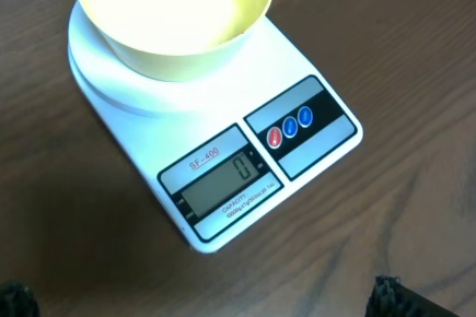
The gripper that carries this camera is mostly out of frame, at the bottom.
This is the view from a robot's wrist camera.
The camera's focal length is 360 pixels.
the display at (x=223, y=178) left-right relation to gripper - right
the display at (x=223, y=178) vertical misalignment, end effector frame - 1.3 in down
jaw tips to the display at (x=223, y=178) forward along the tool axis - 5.6 in
